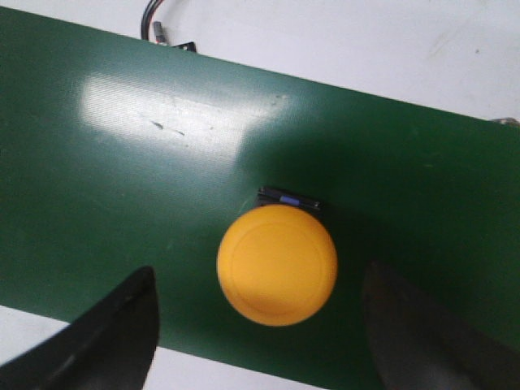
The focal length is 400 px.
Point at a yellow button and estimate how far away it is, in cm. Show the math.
Location: (277, 262)
Opposite edges: (277, 205), (277, 325)
Apparent size = 325 - 205 = 120 px
Actual size ≈ 3.8 cm
Depth = focal length × actual size / apparent size = 400 × 3.8 / 120 = 12.7 cm
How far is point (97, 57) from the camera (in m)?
0.197
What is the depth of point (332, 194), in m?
0.197
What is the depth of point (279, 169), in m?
0.197
